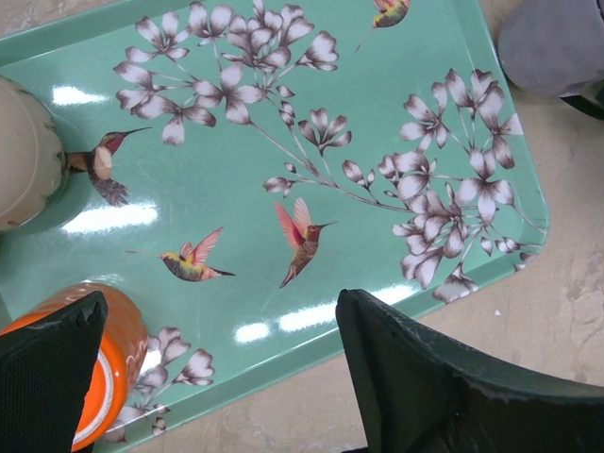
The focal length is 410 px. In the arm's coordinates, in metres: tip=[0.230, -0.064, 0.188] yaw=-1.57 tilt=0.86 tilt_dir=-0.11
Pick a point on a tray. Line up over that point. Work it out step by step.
Tray: pixel (371, 131)
Where the gripper would land: (211, 268)
Gap right in the picture ~ 0.130 m
Gap up in the picture ~ 0.113 m
Picture right, in the arm's axes = (cos(yaw), sin(yaw)) = (cos(-1.57), sin(-1.57)) = (0.001, -1.000)
Picture up, in the arm's axes = (-sin(yaw), cos(yaw)) = (1.000, 0.001)
Move = gap right * picture right + gap up * picture up = 0.130 * (0.001, -1.000) + 0.113 * (1.000, 0.001) = (0.113, -0.130) m
Target = tip + move = (0.230, -0.064) + (0.113, -0.130) = (0.343, -0.194) m
Distance to move = sqrt(0.113**2 + (-0.130)**2) = 0.172 m
Lined up to begin with (within 0.02 m)? 0.172 >= 0.02, so no
